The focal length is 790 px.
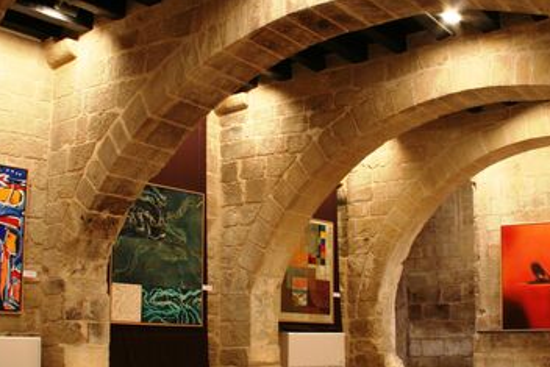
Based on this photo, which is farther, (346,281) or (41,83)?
(346,281)

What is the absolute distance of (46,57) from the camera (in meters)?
7.36

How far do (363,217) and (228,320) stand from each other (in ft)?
8.13

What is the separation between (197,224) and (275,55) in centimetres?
277

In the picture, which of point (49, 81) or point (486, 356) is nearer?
point (49, 81)

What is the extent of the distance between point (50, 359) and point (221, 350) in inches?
73.2

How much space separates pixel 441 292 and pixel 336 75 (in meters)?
5.79

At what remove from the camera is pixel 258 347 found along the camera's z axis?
774 cm

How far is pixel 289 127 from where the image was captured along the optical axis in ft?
26.3

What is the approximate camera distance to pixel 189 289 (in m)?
7.92

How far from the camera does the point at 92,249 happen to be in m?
6.73

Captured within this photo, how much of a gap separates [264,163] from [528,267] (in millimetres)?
4380

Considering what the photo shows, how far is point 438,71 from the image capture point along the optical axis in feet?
23.4

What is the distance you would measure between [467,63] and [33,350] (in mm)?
4418

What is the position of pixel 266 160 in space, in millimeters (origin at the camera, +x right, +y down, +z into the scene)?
(-85, -240, 8138)

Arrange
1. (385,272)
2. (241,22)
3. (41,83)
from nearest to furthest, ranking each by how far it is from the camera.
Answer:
1. (241,22)
2. (41,83)
3. (385,272)

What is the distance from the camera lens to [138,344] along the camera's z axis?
7.39 meters

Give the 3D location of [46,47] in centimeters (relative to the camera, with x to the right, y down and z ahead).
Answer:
(-207, -123, 733)

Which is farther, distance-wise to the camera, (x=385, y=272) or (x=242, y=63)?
(x=385, y=272)

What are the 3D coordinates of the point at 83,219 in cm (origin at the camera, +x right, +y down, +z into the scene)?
(-158, 30, 662)

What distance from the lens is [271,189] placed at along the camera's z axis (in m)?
7.98

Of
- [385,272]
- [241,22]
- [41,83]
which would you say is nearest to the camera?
[241,22]

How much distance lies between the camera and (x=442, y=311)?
12.4 m
